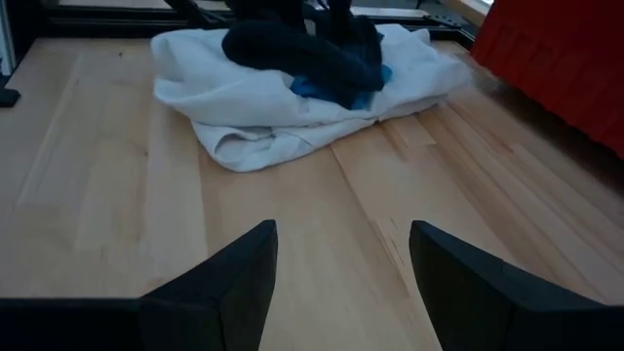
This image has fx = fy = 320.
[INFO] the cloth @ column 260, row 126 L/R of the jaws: left
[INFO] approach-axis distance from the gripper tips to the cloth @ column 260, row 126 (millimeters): 218
